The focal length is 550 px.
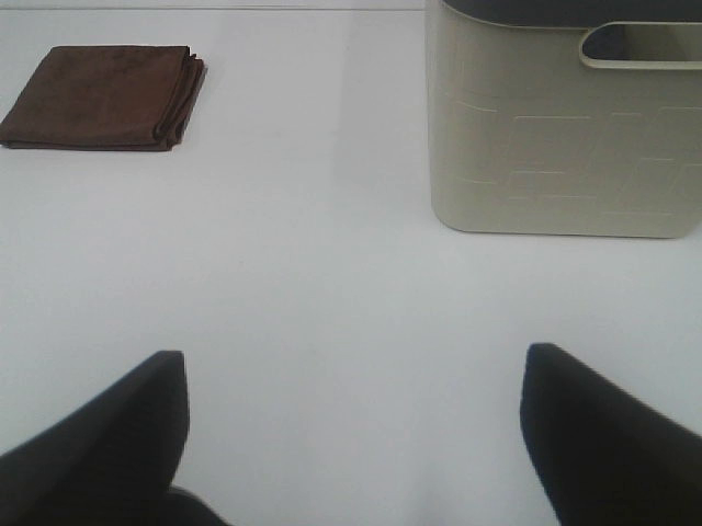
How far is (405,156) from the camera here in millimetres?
524

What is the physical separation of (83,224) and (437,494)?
0.359 metres

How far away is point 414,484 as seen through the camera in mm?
338

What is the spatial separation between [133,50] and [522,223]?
454 millimetres

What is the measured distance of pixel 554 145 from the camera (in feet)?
1.218

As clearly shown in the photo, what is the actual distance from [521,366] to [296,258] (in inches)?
7.51

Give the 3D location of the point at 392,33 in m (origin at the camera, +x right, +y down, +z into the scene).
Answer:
(0.049, -0.252, 0.659)

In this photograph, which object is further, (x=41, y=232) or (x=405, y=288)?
(x=41, y=232)

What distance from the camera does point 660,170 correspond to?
1.263 feet

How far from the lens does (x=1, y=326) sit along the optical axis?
41.4cm

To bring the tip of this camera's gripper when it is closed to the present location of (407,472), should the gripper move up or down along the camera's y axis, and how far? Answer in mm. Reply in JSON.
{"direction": "down", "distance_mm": 111}

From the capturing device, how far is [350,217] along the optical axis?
476mm

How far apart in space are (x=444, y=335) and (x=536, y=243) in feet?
0.395

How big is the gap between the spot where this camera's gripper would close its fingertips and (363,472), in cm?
24.9

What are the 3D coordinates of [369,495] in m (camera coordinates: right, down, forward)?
(0.011, 0.153, 0.335)

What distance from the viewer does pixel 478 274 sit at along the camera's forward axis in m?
0.436

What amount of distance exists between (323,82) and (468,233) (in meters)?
0.253

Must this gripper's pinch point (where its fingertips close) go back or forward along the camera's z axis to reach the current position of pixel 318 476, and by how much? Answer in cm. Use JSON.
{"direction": "forward", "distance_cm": 22.2}

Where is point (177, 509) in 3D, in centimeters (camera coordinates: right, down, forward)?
(-10.4, 15.9, 33.2)

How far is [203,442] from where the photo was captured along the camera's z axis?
0.357 m

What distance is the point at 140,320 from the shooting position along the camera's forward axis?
1.361ft

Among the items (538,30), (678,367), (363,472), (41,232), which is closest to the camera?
(538,30)

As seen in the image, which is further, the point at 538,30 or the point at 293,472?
the point at 293,472

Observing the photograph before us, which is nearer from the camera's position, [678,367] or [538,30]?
[538,30]

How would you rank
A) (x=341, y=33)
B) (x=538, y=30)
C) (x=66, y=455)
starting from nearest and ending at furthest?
(x=66, y=455)
(x=538, y=30)
(x=341, y=33)

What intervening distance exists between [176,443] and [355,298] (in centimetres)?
31.5

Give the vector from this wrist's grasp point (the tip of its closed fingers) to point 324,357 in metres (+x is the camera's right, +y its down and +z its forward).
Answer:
(-0.020, 0.050, 0.272)
